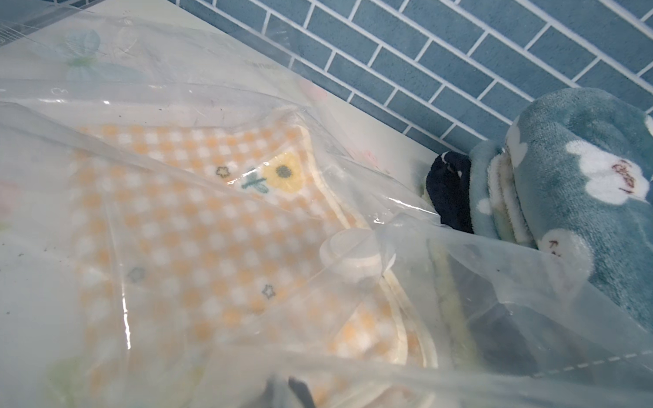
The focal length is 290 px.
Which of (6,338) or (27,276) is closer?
(6,338)

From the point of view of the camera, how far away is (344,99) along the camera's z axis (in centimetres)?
54.9

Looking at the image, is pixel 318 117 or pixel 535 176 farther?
pixel 318 117

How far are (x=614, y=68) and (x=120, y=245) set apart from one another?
2.162 feet

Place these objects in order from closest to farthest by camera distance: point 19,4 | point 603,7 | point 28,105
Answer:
point 28,105 < point 19,4 < point 603,7

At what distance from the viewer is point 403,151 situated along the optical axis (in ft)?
1.70

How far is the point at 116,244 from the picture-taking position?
0.20 metres

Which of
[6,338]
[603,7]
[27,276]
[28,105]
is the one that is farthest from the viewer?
[603,7]

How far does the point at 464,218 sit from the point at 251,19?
434 mm

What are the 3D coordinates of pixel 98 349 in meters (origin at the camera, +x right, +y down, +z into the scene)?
(-0.148, 0.088, 0.167)

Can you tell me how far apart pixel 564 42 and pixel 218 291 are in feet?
1.81

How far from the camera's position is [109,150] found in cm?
24.7

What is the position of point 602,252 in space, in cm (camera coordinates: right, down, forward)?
(20.8, 3.6, 25.5)

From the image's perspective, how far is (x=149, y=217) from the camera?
0.746ft

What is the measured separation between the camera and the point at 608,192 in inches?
10.73

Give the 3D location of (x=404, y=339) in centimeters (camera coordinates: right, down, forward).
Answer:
(6.4, 10.8, 25.6)

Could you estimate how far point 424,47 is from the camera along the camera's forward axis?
48.6 cm

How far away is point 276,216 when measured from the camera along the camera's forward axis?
0.28 metres

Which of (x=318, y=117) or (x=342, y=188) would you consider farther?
(x=318, y=117)

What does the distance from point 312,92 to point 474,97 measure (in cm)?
26.8

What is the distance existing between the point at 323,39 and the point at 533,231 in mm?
389

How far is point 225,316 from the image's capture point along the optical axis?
210mm

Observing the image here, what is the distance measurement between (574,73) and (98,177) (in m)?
0.63
